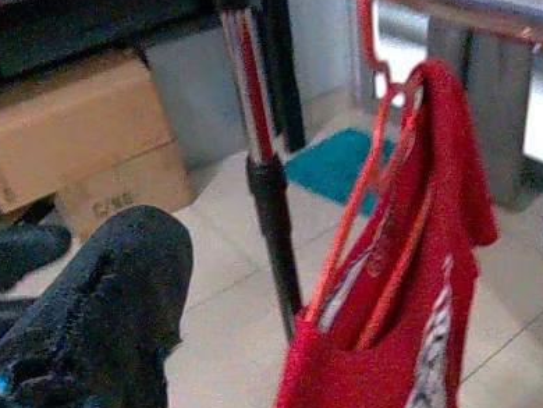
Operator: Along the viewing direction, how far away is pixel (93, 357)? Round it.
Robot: approximately 3 in
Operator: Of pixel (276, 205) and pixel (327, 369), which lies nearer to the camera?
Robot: pixel (327, 369)
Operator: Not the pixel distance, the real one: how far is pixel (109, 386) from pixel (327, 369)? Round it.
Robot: approximately 8 in
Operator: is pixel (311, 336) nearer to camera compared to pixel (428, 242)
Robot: yes
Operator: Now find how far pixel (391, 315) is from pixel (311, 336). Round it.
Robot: approximately 4 in
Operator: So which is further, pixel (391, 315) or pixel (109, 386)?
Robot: pixel (391, 315)
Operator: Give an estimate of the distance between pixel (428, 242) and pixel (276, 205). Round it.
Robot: approximately 7 in
